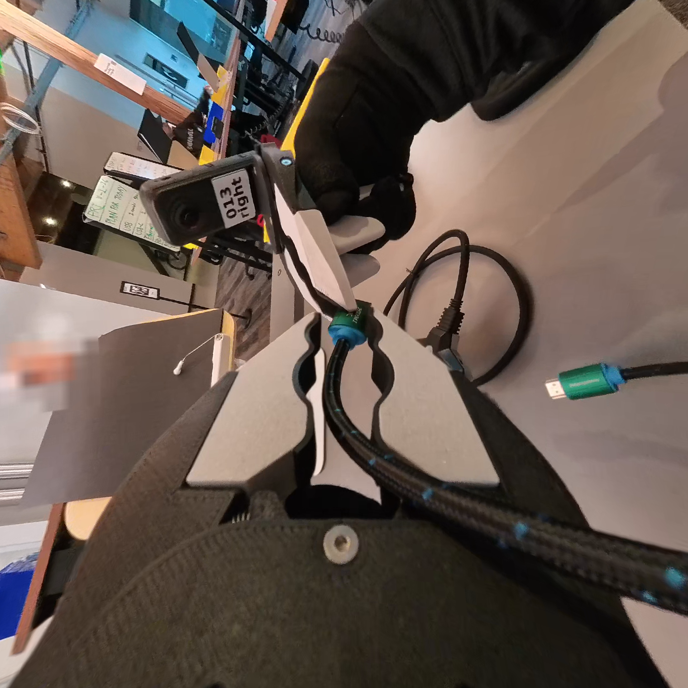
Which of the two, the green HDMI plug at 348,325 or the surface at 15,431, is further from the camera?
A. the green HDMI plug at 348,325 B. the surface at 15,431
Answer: B
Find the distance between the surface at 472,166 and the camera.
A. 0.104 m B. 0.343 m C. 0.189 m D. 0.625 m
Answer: B
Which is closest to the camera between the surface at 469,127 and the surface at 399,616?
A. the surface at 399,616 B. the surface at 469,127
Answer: A
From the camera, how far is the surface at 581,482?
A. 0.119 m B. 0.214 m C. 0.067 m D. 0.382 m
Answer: B
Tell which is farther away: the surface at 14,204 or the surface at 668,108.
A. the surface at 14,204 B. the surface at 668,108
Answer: A
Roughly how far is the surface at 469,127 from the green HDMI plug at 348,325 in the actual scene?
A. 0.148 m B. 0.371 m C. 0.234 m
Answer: B
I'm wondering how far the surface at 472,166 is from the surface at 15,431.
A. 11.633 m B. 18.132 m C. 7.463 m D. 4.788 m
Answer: D
